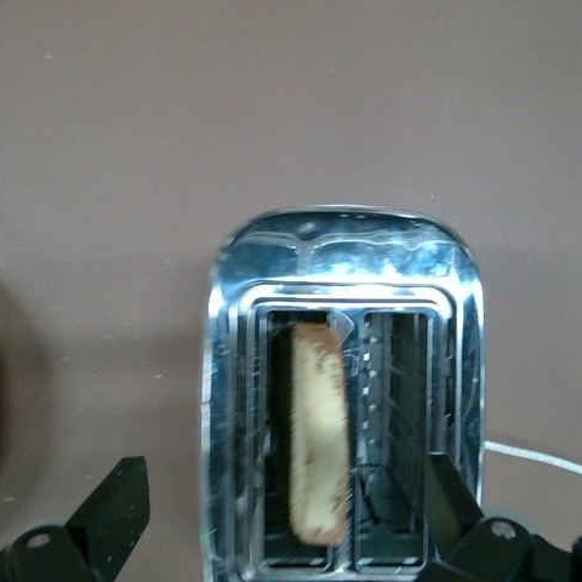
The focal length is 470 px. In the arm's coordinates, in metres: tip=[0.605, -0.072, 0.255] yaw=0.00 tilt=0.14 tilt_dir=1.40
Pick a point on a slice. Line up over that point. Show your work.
Slice: at (319, 409)
Spot straight below the gripper: (291, 423)
Error right in the image ≈ 0.013 m
Error up in the image ≈ 0.008 m
Image right, in the arm's axes = (cos(yaw), sin(yaw)) = (cos(0.00), sin(0.00)) = (1.000, 0.000)
Image up, in the arm's axes = (-sin(yaw), cos(yaw)) = (0.000, 1.000)
Move = error right · image right + error up · image up = 0.013 · (1.000, 0.000) + 0.008 · (0.000, 1.000) = (0.013, 0.008) m
Goal = tip + move = (0.605, -0.072) + (0.013, 0.008) = (0.618, -0.064) m
Length of the move = √(0.013² + 0.008²) = 0.015 m
Already lined up (within 0.02 m)? 0.015 < 0.02, so yes
